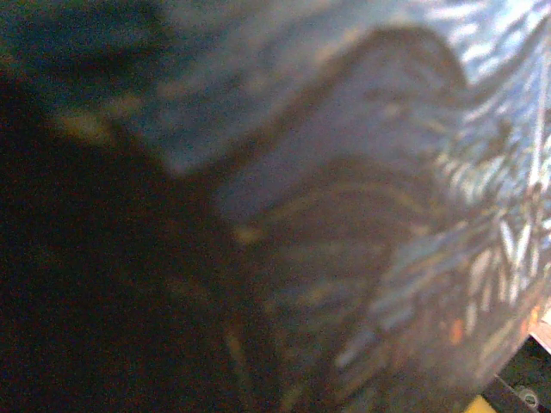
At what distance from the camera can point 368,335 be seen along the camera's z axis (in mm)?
38

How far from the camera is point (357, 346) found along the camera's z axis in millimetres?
37

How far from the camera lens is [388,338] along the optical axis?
0.039 meters

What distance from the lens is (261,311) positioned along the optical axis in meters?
0.032
